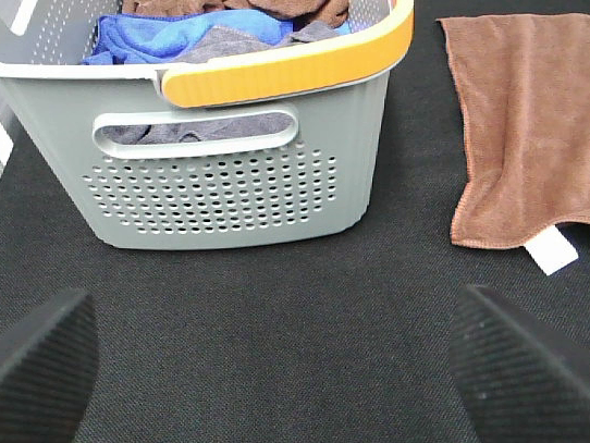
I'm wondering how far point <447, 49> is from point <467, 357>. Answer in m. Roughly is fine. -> 0.51 meters.
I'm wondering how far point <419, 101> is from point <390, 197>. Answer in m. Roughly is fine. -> 0.13 meters.
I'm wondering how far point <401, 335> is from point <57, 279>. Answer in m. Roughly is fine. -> 0.26 meters.
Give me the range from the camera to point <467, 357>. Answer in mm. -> 117 millimeters.
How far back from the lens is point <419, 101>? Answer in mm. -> 525 millimeters.
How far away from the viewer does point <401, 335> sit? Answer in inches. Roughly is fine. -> 15 inches.
